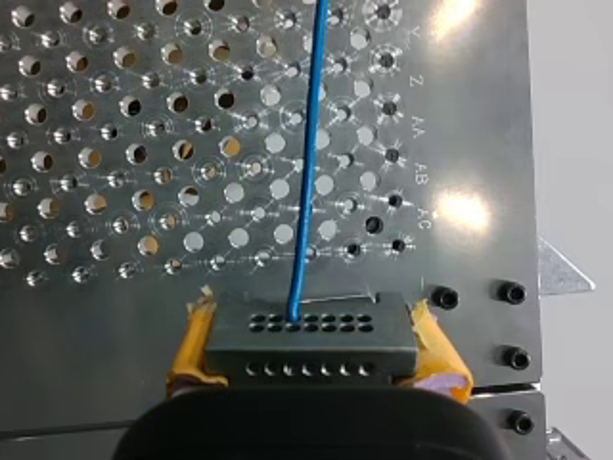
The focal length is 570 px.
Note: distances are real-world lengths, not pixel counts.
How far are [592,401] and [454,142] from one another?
0.506 feet

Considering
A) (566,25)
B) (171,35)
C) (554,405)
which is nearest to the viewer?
(171,35)

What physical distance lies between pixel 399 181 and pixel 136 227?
4.59 inches

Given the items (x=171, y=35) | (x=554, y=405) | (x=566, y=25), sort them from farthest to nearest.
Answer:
(x=554, y=405) > (x=566, y=25) > (x=171, y=35)

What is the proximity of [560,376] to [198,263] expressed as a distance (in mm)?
188

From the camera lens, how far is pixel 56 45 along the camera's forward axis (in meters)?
0.245

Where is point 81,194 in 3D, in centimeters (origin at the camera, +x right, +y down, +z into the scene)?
(-9.7, -1.5, 24.9)

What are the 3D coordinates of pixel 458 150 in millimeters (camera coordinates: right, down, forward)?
(67, -35, 255)

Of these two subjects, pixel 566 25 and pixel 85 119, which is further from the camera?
pixel 566 25

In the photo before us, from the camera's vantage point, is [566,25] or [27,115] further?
[566,25]

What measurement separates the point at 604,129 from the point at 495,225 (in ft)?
0.242

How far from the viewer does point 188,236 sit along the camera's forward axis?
0.252 meters

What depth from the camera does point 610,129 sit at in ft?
0.904

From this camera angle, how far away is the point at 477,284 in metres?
0.259

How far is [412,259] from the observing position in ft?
0.844

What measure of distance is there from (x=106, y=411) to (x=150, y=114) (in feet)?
0.437

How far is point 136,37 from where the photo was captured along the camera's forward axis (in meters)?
0.245

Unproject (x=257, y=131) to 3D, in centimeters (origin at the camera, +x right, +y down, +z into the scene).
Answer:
(-2.1, -4.3, 25.0)

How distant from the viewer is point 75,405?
0.256 metres

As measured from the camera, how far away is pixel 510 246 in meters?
0.259

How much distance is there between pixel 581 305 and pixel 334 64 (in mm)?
166

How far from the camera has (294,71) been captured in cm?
25.2

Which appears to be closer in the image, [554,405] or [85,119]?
[85,119]
